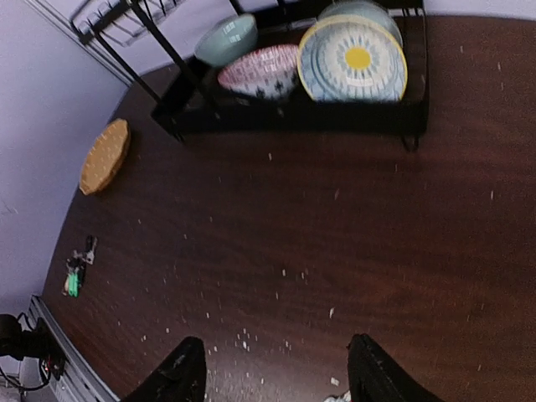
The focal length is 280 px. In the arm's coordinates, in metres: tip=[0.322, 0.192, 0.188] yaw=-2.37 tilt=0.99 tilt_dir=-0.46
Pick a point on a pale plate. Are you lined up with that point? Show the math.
Pale plate: pixel (350, 60)
Going straight down, the gripper lands at: (362, 339)
Error right in the image ≈ 0.049 m (measured in the arm's xy plane; from this camera angle, the point appears left of the landing spot)
Error up in the image ≈ 0.293 m
Image right, in the arm's axes = (cos(yaw), sin(yaw)) = (cos(-2.37), sin(-2.37)) = (-0.717, -0.697)
Image up, in the arm's axes = (-sin(yaw), cos(yaw)) = (0.697, -0.717)
Move = error right * image right + error up * image up = 0.049 * (-0.717, -0.697) + 0.293 * (0.697, -0.717) = (0.169, -0.244) m
Target = tip + move = (0.322, 0.192) + (0.169, -0.244) = (0.491, -0.052) m
Length of the move = sqrt(0.169^2 + (-0.244)^2) = 0.297 m
Lined up (within 0.02 m)? 0.297 >= 0.02, so no
